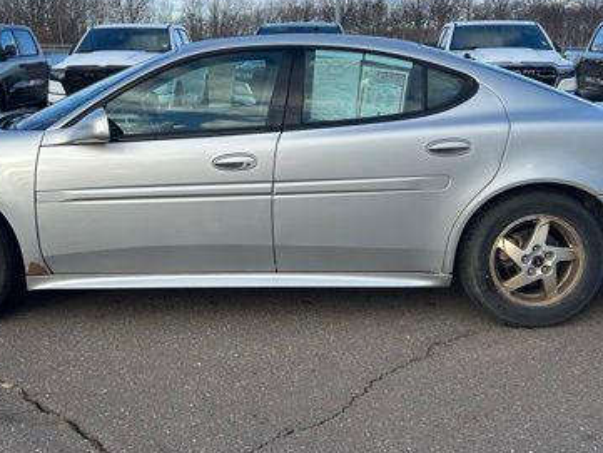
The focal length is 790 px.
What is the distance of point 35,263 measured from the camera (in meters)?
4.07

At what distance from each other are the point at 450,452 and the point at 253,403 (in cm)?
85

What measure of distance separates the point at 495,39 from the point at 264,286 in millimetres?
10049

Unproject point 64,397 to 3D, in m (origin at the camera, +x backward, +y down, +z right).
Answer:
(-3.46, 0.75, -1.05)

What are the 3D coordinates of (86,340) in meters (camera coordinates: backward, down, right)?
(-4.08, 0.59, -1.12)

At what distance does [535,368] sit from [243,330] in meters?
1.48

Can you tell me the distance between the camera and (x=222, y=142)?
4032 mm

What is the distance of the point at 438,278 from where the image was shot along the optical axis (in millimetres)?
4288

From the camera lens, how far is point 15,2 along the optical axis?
43111 mm

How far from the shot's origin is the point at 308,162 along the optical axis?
13.3 ft

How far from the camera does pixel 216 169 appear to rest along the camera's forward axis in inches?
158

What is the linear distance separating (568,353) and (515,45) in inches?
383

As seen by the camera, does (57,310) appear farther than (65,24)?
No

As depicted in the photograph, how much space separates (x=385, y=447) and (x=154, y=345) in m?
1.44

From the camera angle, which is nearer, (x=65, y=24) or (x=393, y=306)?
(x=393, y=306)

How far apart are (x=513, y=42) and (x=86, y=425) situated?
11.3 meters

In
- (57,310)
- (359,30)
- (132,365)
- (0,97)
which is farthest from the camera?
(359,30)

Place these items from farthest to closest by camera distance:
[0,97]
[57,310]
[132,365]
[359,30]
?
1. [359,30]
2. [0,97]
3. [57,310]
4. [132,365]

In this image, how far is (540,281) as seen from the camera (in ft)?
14.3

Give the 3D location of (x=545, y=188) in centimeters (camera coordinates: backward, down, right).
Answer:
(-426, -20, 128)

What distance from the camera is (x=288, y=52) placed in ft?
13.8

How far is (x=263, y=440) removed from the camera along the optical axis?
3.13 metres
